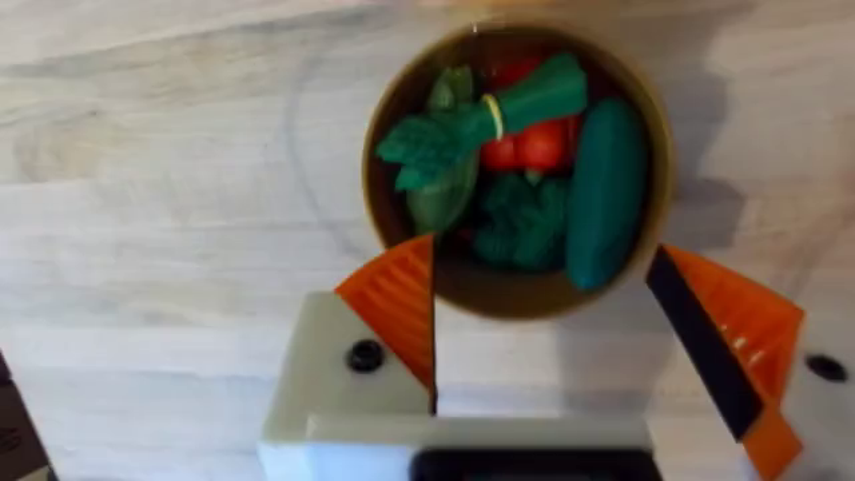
Can u tell how long the dark green vegetable at (607,187) is
Report lengths in meters. Leave out the unit.
0.085
Judging by the image, how wide do you think the dark green vegetable at (607,187) is (meters)? Leave out the unit.
0.032
What distance is the tan bucket at (515,169) from the camera at (meters)? Leave out the unit.
0.249
Tell me how far into the scene the dark green vegetable at (607,187) sits, measured from the camera. Report lengths in meters. Leave out the unit.
0.214
